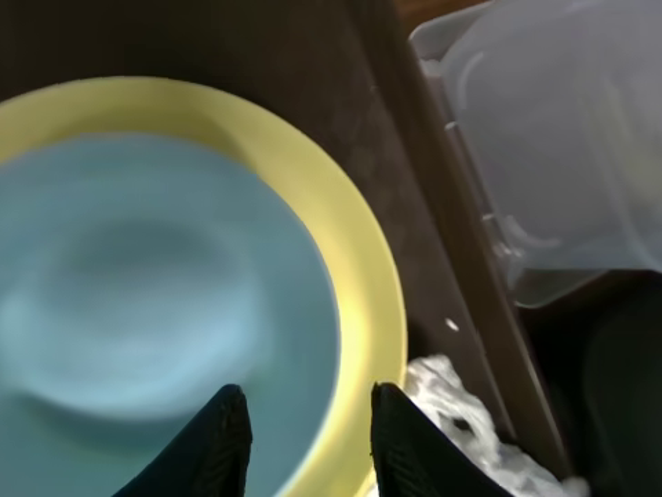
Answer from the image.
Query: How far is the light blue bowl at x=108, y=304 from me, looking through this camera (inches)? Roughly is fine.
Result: Approx. 6 in
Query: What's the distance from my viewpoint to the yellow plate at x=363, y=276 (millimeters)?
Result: Approx. 180 mm
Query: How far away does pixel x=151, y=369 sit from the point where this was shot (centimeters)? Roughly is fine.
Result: Approx. 16 cm
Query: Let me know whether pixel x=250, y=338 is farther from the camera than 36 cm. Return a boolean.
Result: False
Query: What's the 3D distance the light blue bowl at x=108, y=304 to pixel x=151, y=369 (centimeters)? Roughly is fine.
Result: Approx. 3 cm
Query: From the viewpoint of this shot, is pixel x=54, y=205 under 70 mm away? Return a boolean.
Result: False
